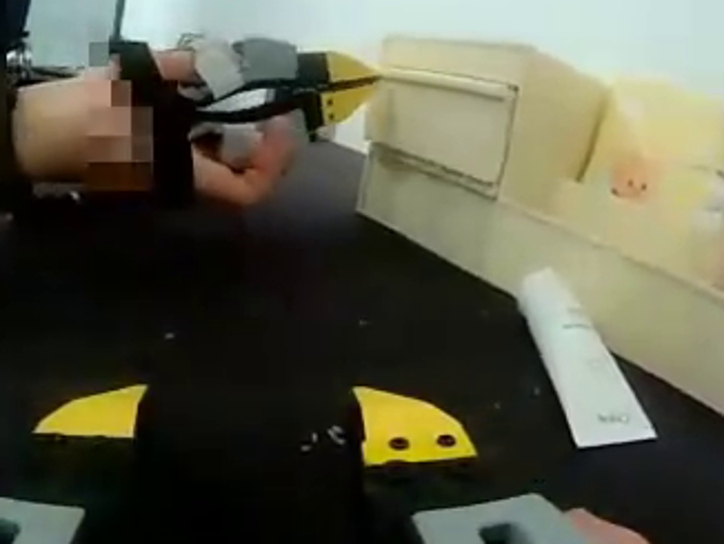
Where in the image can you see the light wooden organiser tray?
[662,311]

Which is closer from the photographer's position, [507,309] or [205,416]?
[205,416]

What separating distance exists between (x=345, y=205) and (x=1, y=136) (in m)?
0.291

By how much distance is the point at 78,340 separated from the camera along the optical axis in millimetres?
149

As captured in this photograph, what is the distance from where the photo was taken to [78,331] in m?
0.153

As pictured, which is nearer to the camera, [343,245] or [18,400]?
[18,400]

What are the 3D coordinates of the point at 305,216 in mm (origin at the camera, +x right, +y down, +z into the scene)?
(-42, -42, 348)

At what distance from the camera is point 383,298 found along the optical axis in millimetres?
246

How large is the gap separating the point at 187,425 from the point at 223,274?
0.369ft

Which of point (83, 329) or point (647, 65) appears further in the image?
point (647, 65)

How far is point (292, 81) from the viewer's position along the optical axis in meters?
0.253

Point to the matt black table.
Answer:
[218, 311]

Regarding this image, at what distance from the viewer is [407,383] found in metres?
0.181

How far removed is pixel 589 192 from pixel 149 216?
0.296 meters

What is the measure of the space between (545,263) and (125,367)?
22.4 cm

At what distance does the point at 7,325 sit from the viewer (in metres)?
0.139

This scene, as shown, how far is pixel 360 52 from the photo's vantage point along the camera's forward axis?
0.668 meters

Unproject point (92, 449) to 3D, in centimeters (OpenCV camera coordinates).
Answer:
(-5.0, 3.8, 7.8)

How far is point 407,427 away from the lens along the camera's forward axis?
0.106 m
